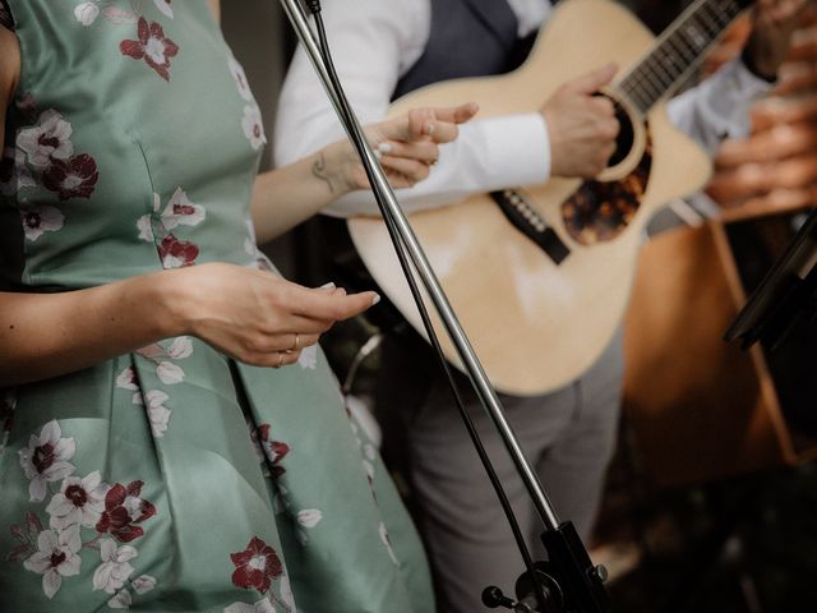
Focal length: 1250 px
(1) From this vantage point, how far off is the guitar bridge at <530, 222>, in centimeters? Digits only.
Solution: 172.2
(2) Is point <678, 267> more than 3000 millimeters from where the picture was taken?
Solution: No.
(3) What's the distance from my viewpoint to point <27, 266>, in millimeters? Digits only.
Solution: 1272
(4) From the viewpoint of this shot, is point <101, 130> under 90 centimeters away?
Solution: No.
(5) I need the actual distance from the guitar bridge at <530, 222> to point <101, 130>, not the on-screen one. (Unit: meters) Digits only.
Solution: 0.670
